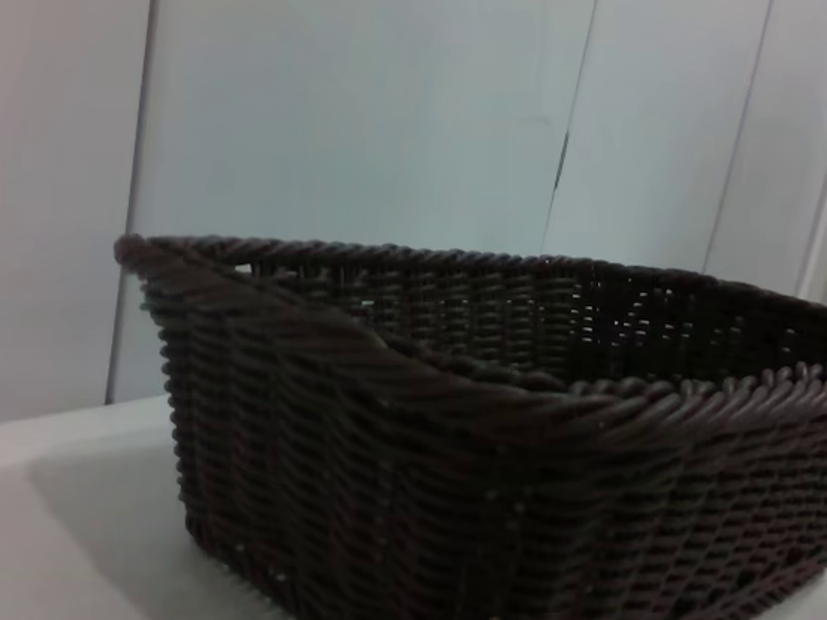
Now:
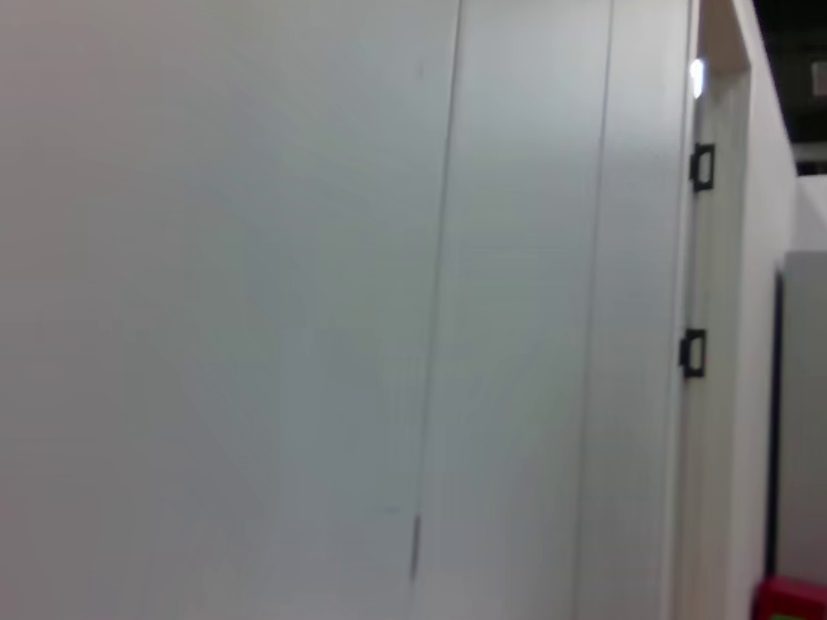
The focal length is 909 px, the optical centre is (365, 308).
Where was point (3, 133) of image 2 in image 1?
out of view
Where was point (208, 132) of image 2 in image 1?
out of view
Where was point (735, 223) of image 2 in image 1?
out of view
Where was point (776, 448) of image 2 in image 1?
out of view
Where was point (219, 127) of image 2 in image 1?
out of view
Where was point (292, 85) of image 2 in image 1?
out of view
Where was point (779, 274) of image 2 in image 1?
out of view
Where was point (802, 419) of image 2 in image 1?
out of view
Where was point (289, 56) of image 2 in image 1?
out of view
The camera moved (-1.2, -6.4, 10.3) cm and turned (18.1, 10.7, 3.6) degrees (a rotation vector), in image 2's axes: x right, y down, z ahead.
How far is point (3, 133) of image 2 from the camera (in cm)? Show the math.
Same point in image 1: out of view, so can't triangulate
Depth ≈ 31.1 cm
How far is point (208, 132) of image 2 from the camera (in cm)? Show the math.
Same point in image 1: out of view, so can't triangulate
Depth ≈ 39.5 cm
